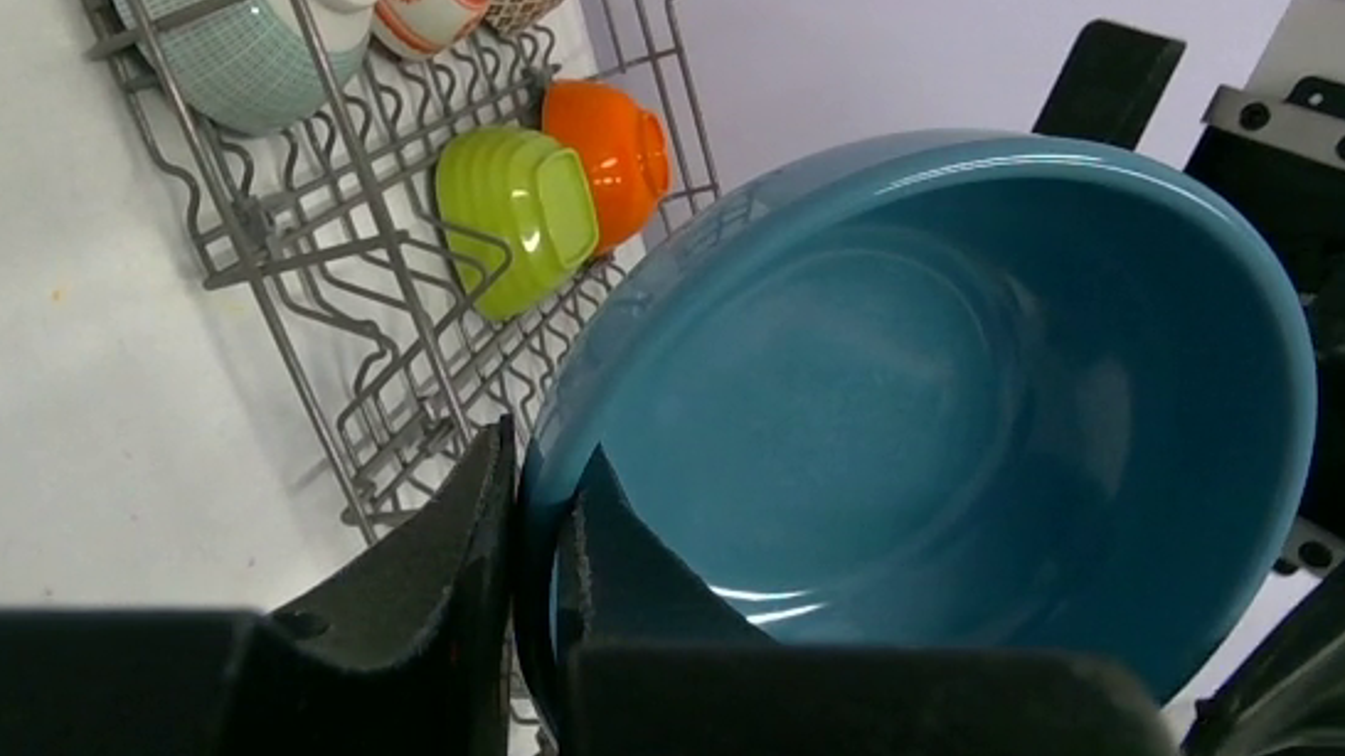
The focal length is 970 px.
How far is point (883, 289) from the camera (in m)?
0.154
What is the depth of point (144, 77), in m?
0.330
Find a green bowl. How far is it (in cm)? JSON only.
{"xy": [508, 183], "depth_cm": 48.5}
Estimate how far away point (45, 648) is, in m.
0.033
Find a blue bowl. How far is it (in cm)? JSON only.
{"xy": [947, 390], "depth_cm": 16.4}
